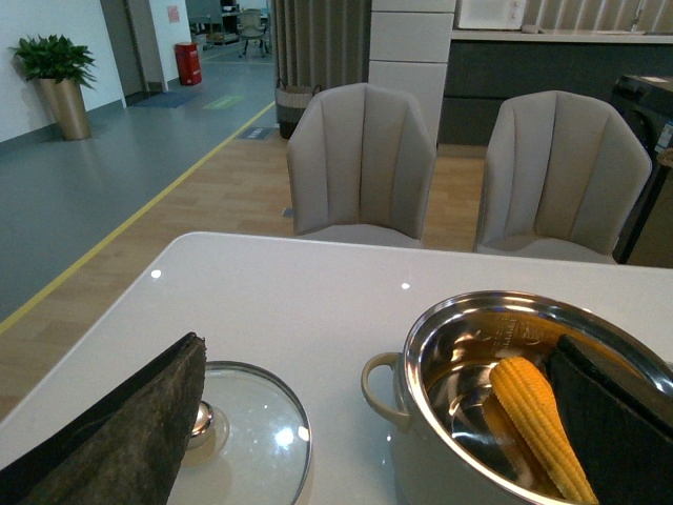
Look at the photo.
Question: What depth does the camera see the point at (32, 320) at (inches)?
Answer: Estimated at 71.1 inches.

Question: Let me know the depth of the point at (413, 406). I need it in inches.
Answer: Roughly 13.4 inches.

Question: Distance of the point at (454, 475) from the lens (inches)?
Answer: 11.9 inches, roughly.

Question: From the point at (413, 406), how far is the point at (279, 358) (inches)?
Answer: My estimate is 10.8 inches.

